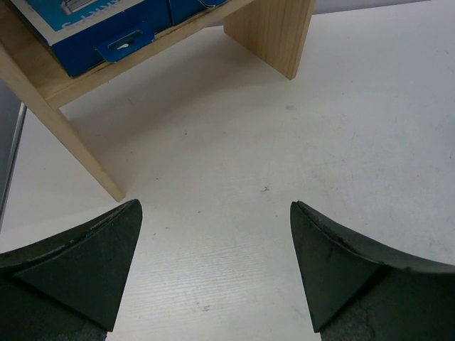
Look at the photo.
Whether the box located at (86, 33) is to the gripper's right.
No.
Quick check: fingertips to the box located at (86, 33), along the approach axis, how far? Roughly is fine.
0.15 metres from the fingertips.
